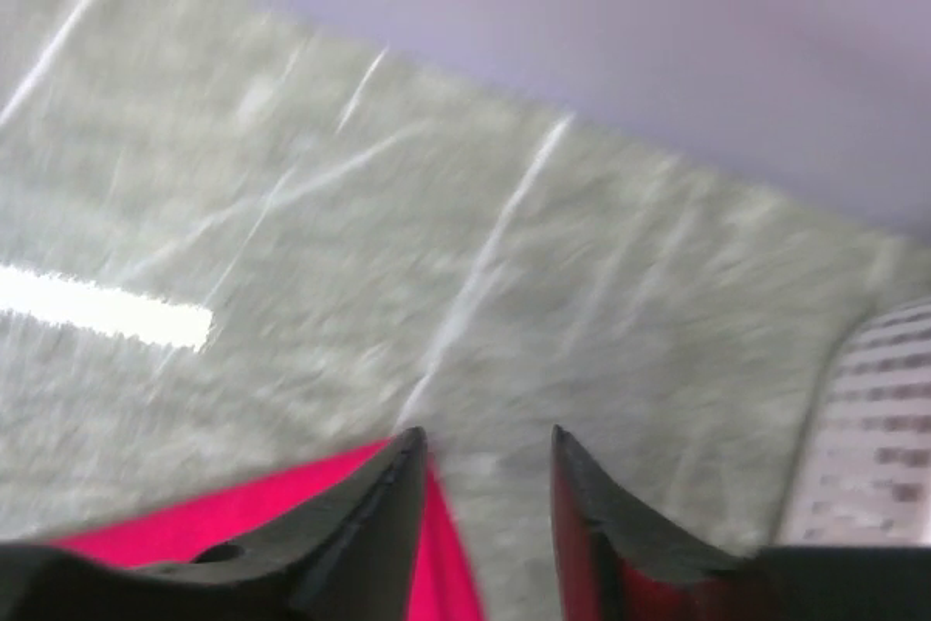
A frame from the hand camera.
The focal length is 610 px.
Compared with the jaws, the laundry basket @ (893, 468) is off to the right.
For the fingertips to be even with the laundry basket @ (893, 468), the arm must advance 0.9 inches.
